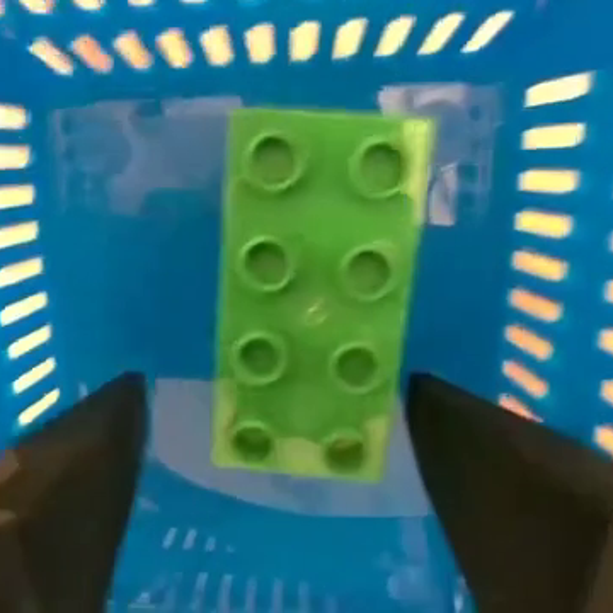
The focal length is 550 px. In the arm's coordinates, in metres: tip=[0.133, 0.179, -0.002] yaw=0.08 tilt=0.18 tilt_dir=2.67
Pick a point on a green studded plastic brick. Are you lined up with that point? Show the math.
Green studded plastic brick: at (317, 283)
Where the gripper would land: (288, 396)
Error right in the image ≈ 0.005 m
Error up in the image ≈ 0.025 m
Image right, in the arm's axes = (cos(yaw), sin(yaw)) = (cos(0.08), sin(0.08)) = (0.997, 0.080)
Image up, in the arm's axes = (-sin(yaw), cos(yaw)) = (-0.080, 0.997)
Move = error right × image right + error up × image up = 0.005 × (0.997, 0.080) + 0.025 × (-0.080, 0.997) = (0.003, 0.025) m
Target = tip + move = (0.133, 0.179) + (0.003, 0.025) = (0.136, 0.204) m
Length of the move = √(0.003² + 0.025²) = 0.025 m
Lined up (within 0.02 m)? 0.025 ≥ 0.02, so no
